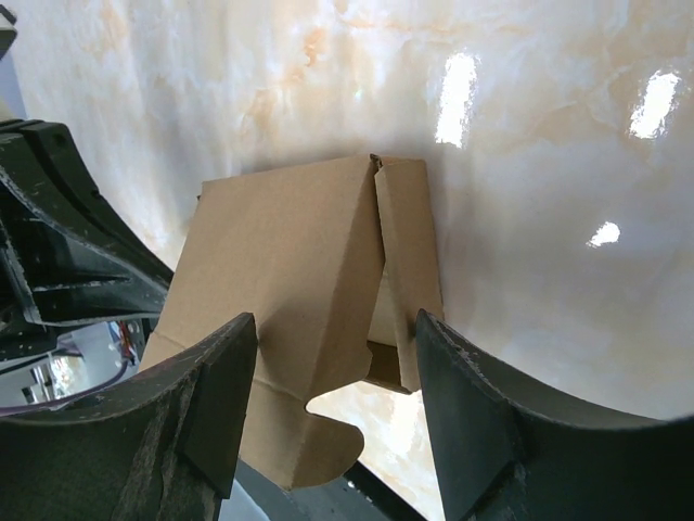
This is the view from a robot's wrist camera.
**What's nearer the camera in this picture, the spot at pixel (574, 214) or the spot at pixel (350, 61)?
A: the spot at pixel (574, 214)
B: the spot at pixel (350, 61)**
A

**Give me the direct distance from the spot at pixel (574, 214) to the spot at pixel (642, 474). A rough figure will do.**
4 inches

**Tell me the distance from the camera to the spot at pixel (259, 170).
A: 9 inches
B: 1 inch
C: 2 inches
D: 5 inches**
A

**Which is the far one, the spot at pixel (642, 474) or the spot at pixel (220, 124)?
A: the spot at pixel (220, 124)
B: the spot at pixel (642, 474)**
A

